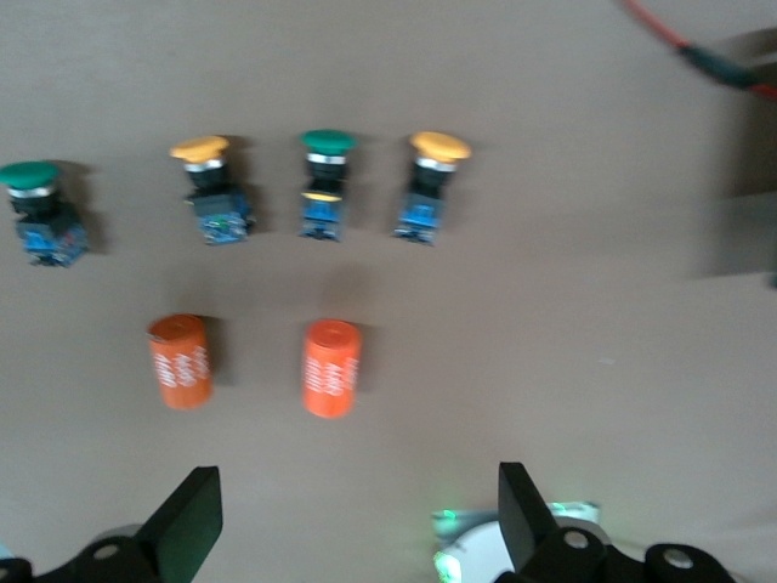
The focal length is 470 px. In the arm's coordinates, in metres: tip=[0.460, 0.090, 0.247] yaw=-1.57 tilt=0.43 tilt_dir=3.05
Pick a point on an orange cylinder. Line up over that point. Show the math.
Orange cylinder: at (176, 337)
Spot straight below the gripper: (392, 216)
Error right in the image: about -0.191 m
Error up in the image: about -0.099 m
Image right, in the arm's axes = (cos(yaw), sin(yaw)) = (cos(-1.57), sin(-1.57)) = (0.001, -1.000)
Image up, in the arm's axes = (-sin(yaw), cos(yaw)) = (1.000, 0.001)
Move = error right * image right + error up * image up = -0.191 * (0.001, -1.000) + (-0.099) * (1.000, 0.001) = (-0.099, 0.191) m
Target = tip + move = (0.460, 0.090) + (-0.099, 0.191) = (0.361, 0.281) m
Distance to move = sqrt((-0.099)^2 + 0.191^2) = 0.215 m
Lined up before the move (within 0.02 m)? 0.215 >= 0.02, so no
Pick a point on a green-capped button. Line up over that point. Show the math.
Green-capped button: at (328, 142)
Spot straight below the gripper: (392, 216)
Error right in the image: about -0.043 m
Error up in the image: about 0.066 m
Image right, in the arm's axes = (cos(yaw), sin(yaw)) = (cos(-1.57), sin(-1.57)) = (0.001, -1.000)
Image up, in the arm's axes = (-sin(yaw), cos(yaw)) = (1.000, 0.001)
Move = error right * image right + error up * image up = -0.043 * (0.001, -1.000) + 0.066 * (1.000, 0.001) = (0.066, 0.043) m
Target = tip + move = (0.460, 0.090) + (0.066, 0.043) = (0.526, 0.133) m
Distance to move = sqrt(0.066^2 + 0.043^2) = 0.079 m
Lined up before the move (within 0.02 m)? 0.079 >= 0.02, so no
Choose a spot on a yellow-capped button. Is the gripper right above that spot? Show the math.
Yellow-capped button: at (443, 148)
Spot straight below the gripper: (392, 216)
Error right in the image: about 0.038 m
Error up in the image: about 0.063 m
Image right, in the arm's axes = (cos(yaw), sin(yaw)) = (cos(-1.57), sin(-1.57)) = (0.001, -1.000)
Image up, in the arm's axes = (-sin(yaw), cos(yaw)) = (1.000, 0.001)
Move = error right * image right + error up * image up = 0.038 * (0.001, -1.000) + 0.063 * (1.000, 0.001) = (0.063, -0.038) m
Target = tip + move = (0.460, 0.090) + (0.063, -0.038) = (0.523, 0.052) m
Distance to move = sqrt(0.063^2 + (-0.038)^2) = 0.074 m
Lined up (within 0.02 m)? 0.074 >= 0.02, so no
